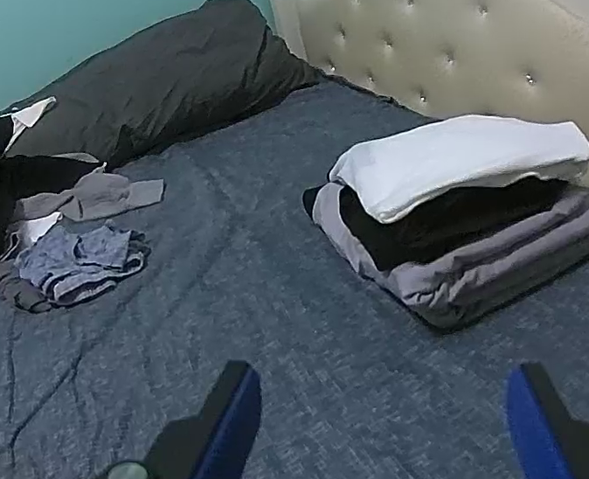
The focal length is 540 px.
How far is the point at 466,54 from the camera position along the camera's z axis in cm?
87.0

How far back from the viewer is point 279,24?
5.060 feet

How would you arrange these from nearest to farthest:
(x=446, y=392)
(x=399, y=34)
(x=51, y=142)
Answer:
(x=446, y=392) < (x=399, y=34) < (x=51, y=142)

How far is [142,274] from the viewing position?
86.0cm

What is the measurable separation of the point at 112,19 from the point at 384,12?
2.630 ft

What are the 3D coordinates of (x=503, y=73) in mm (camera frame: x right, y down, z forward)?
(336, -274, 806)

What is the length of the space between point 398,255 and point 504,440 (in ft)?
0.721

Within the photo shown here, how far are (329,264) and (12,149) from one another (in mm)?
867

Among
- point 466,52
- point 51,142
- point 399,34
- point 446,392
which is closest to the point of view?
point 446,392

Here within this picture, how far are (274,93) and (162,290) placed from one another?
669 millimetres

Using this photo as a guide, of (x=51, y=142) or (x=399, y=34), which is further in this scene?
(x=51, y=142)

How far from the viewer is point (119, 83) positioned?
1.229 m

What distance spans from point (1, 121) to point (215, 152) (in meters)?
0.567

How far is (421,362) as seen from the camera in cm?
54.6

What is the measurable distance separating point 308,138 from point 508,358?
73.4 centimetres

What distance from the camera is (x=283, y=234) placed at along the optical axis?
0.861 m

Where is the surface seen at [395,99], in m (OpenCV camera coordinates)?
(0.215, -0.307, 1.136)

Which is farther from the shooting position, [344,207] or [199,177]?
[199,177]

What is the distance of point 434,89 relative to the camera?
0.995m

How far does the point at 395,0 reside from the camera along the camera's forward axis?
0.990 metres

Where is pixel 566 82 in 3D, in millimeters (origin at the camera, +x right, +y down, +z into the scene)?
(389, -232, 688)

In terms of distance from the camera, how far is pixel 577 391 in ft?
1.461

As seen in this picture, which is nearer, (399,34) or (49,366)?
(49,366)
